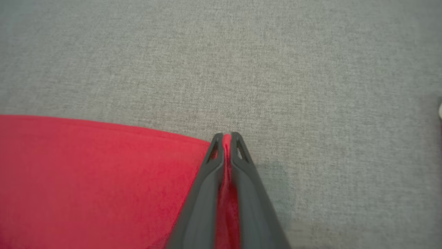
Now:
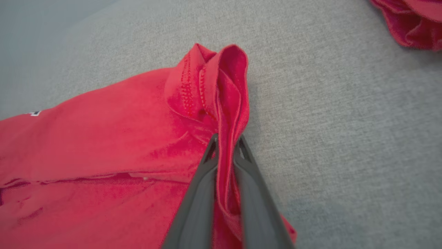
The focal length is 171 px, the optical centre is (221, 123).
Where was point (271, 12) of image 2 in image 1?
[336, 201]
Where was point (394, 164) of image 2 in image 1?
out of view
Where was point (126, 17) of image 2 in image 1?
[108, 50]
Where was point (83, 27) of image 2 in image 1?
[39, 20]
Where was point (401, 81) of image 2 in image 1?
out of view
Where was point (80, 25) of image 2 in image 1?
[37, 9]
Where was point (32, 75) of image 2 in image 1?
out of view
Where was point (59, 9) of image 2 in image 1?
out of view
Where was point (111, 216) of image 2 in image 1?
out of view
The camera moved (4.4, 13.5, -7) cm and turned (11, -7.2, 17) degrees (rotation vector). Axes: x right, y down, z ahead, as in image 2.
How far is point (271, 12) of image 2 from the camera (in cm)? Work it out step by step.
Match in image 1: (336, 201)
Lens distortion: small
Without the rotation = (336, 201) rotated by (-11, 7.2, -17) degrees = (413, 206)
Disparity in y = 206 - 12 = 194 px
Pixels from centre = 206 - 123 = 83 px
Depth = (focal length · move down - pixels from centre · move ahead) / disparity = (171 · 13.5 - 83 · (-7)) / 194 = (2308.5 - (-581)) / 194 = 2889.5 / 194 = 14.9 cm
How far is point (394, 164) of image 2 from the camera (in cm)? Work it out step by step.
Match in image 1: out of view, so can't triangulate
Depth by eye ≈ 8.7 cm
